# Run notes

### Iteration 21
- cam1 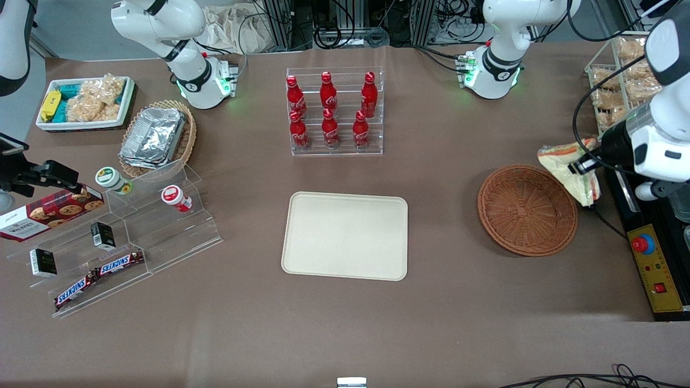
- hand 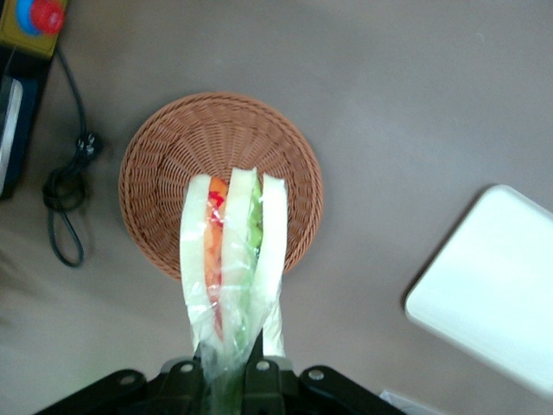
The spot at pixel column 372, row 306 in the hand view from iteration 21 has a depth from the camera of five hundred eighty-eight millimetres.
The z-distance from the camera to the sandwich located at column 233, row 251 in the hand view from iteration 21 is one hundred fifty millimetres.

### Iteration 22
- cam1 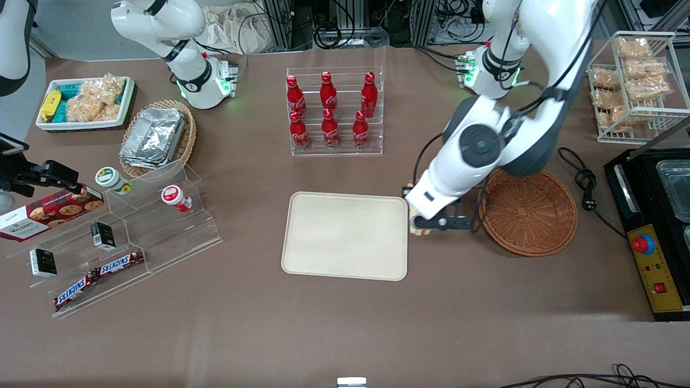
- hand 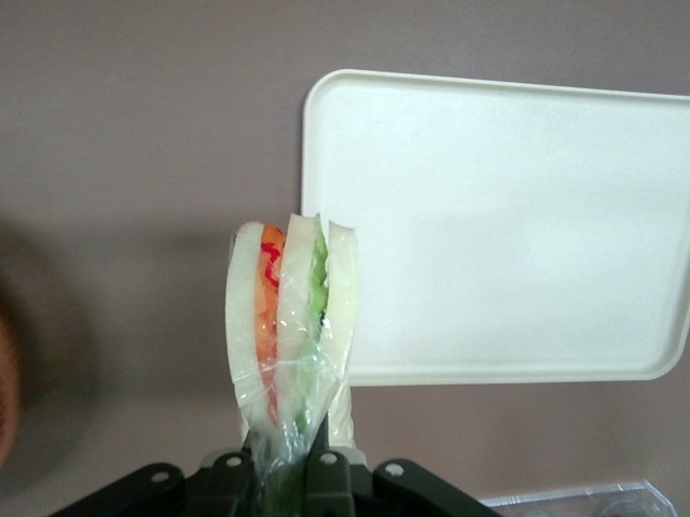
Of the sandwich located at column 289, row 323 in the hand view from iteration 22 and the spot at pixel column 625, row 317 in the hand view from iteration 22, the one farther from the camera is the spot at pixel column 625, row 317 in the hand view from iteration 22.
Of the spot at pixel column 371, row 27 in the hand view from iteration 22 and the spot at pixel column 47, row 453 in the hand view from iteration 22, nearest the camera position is the spot at pixel column 371, row 27 in the hand view from iteration 22.
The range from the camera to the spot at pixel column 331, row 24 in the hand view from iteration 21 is four hundred seventy-nine millimetres.
